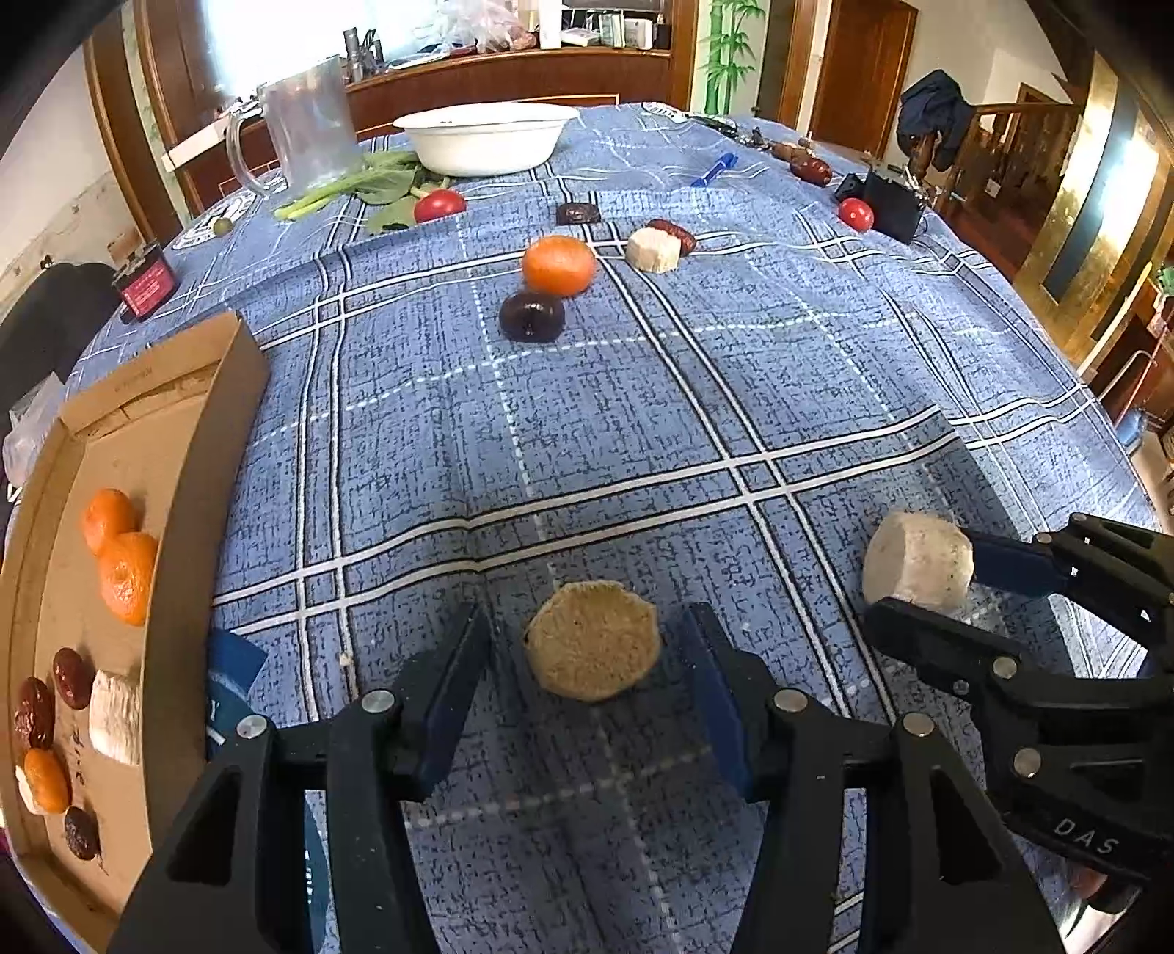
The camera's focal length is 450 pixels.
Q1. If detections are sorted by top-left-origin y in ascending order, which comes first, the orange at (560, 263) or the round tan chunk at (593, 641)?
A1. the orange

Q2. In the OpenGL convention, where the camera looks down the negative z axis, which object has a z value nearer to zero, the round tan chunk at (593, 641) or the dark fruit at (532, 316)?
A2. the round tan chunk

